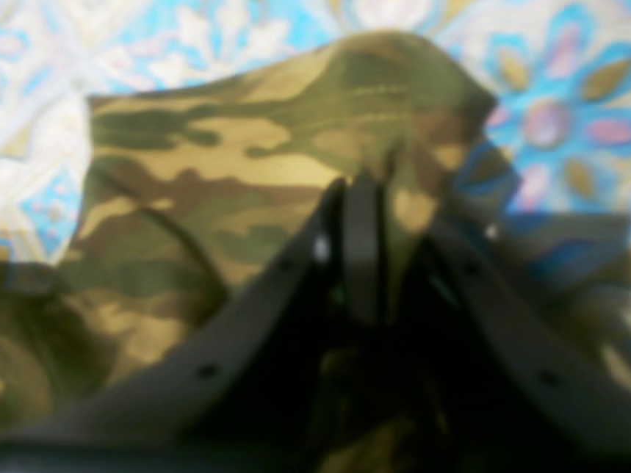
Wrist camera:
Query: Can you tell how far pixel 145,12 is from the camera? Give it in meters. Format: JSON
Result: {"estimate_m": 0.182}
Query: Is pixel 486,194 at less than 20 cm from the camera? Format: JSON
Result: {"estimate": true}
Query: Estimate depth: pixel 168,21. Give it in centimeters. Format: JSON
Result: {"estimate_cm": 17.8}
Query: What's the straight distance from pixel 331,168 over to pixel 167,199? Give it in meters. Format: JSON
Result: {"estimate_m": 0.067}
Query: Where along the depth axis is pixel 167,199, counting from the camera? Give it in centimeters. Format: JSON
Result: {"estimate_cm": 16.4}
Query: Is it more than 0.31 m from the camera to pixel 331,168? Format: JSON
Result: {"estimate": false}
